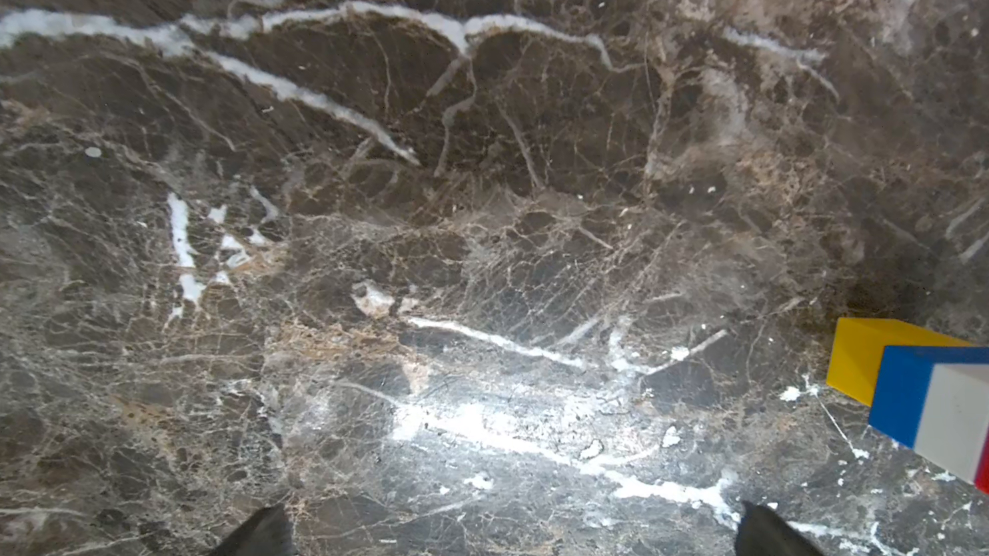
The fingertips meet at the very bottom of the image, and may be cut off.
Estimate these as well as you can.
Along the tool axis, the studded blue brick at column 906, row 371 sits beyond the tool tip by 3 in.
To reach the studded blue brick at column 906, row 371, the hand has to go right.
